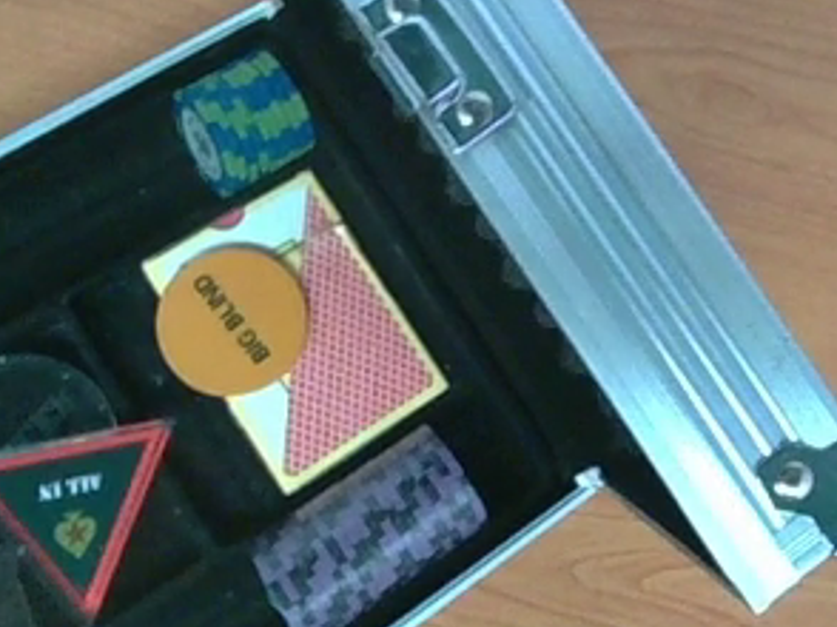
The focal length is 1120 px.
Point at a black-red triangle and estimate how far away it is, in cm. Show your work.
Position in the image: (64, 497)
Opposite edges: (59, 439), (94, 618)
Span in pixels = √((94 − 59)² + (618 − 439)²) = 182 px
Real span ≈ 5.7 cm
Depth = focal length × real span ÷ span in pixels = 1120 × 5.7 ÷ 182 = 35.1 cm
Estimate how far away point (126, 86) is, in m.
0.38
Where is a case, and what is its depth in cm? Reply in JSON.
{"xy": [607, 343], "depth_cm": 17.9}
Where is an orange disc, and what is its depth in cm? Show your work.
Position in the image: (234, 306)
Opposite edges: (158, 322), (306, 322)
Span in pixels = 306 − 158 = 148 px
Real span ≈ 4.8 cm
Depth = focal length × real span ÷ span in pixels = 1120 × 4.8 ÷ 148 = 36.3 cm
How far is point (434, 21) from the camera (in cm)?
18.2
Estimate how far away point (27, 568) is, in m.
0.35
